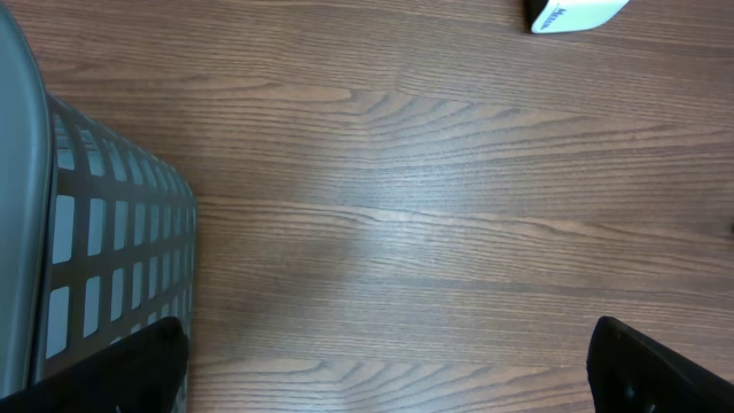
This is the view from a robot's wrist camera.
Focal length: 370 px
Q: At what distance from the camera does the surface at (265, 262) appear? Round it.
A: 38 cm.
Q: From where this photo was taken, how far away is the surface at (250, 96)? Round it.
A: 38 cm.
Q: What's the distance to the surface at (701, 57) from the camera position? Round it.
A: 43 cm.
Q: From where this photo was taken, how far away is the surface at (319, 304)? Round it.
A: 39 cm.
